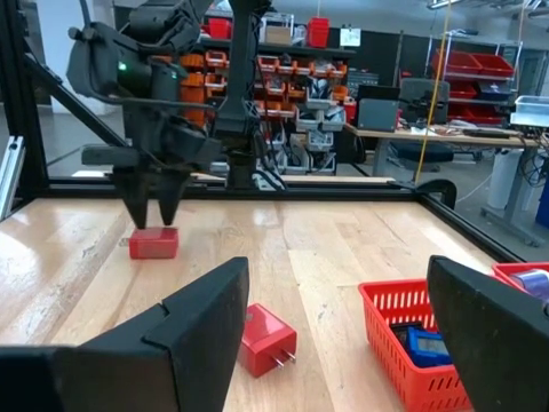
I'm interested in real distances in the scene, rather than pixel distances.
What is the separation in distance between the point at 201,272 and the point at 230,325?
0.394 metres

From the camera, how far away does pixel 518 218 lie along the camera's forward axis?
2.787 meters

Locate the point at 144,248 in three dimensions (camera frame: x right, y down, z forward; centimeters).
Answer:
(-16.7, 5.6, 49.2)

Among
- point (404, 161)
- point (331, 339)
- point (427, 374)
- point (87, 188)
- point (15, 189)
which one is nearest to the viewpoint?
point (427, 374)

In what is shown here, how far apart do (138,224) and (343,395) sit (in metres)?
0.321

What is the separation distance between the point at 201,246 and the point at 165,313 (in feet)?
1.555

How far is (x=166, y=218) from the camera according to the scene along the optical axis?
0.529m

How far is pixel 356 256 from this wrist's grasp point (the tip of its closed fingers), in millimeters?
427

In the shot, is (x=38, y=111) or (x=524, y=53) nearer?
(x=38, y=111)

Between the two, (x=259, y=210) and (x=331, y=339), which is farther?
(x=259, y=210)

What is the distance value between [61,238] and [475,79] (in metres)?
4.190

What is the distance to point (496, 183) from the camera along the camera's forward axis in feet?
9.511

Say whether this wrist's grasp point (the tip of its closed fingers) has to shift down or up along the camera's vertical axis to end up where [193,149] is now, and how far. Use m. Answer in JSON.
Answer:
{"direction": "up", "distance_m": 0.088}

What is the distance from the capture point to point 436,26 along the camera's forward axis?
4.044m

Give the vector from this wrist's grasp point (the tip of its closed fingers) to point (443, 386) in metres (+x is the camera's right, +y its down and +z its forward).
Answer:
(0.103, 0.111, 0.148)

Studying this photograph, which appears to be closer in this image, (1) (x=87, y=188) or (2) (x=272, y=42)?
(1) (x=87, y=188)

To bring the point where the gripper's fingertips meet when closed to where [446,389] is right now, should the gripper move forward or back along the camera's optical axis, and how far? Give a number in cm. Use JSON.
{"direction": "forward", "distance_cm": 15.0}

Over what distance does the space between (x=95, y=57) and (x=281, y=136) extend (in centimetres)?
199.9

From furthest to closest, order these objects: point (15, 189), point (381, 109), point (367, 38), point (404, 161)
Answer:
point (367, 38) > point (404, 161) > point (381, 109) > point (15, 189)

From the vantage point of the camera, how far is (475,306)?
7.8 cm

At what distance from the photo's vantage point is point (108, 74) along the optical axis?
1.305 feet

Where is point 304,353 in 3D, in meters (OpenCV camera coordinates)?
(0.028, 0.135, 0.338)

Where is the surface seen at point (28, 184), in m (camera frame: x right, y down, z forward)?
(-0.429, -0.037, 0.673)

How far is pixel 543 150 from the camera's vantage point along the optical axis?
2515 millimetres

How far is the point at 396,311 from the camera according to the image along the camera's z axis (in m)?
0.349

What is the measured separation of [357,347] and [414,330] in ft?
0.190

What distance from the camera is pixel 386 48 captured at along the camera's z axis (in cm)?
404.3
